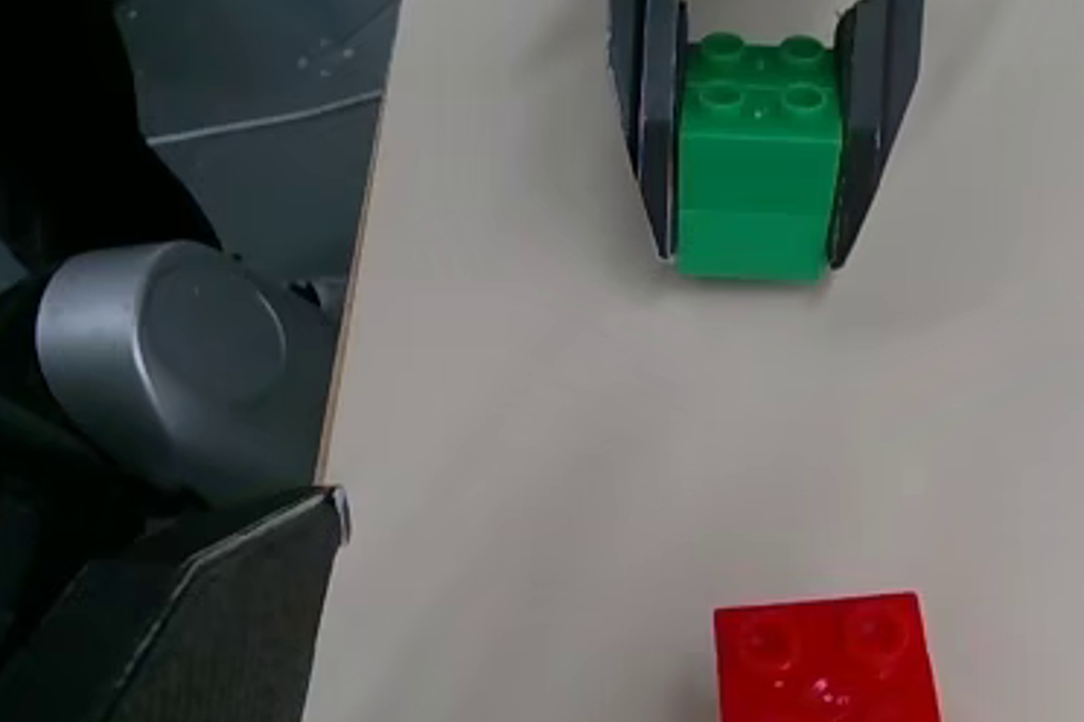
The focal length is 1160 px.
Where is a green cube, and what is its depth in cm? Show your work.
Pixel: (762, 106)
Opposite edges: (753, 277), (765, 47)
Size in the image = √((765 − 753)² + (277 − 47)²) = 230 px
Physical size ≈ 4.7 cm
Depth = focal length × physical size / size in the image = 1160 × 4.7 / 230 = 23.7 cm
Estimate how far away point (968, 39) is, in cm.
29.5
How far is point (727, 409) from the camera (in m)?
0.24
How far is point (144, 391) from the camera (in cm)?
37.4
